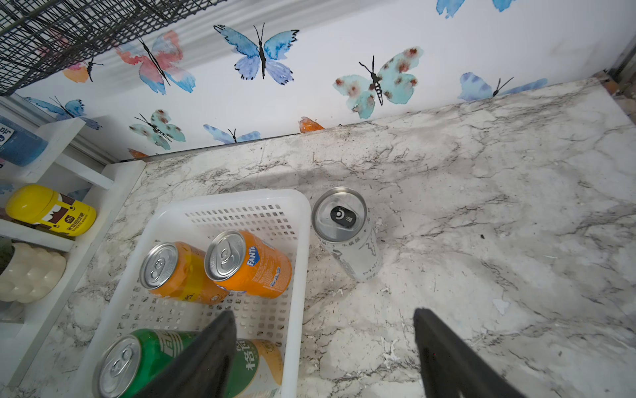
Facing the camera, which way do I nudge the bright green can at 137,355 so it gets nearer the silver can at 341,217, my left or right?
left
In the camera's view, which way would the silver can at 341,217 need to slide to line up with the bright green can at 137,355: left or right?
left
